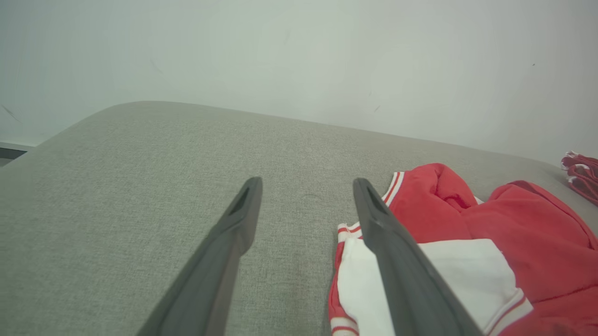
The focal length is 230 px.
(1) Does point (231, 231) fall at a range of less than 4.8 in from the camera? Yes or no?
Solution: yes
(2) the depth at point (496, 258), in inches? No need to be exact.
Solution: about 7 in
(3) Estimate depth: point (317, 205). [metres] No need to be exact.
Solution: about 0.24 m
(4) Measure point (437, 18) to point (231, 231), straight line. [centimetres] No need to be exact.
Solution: about 67 cm
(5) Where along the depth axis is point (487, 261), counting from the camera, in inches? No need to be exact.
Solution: about 7 in
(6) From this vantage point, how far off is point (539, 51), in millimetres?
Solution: about 538 mm
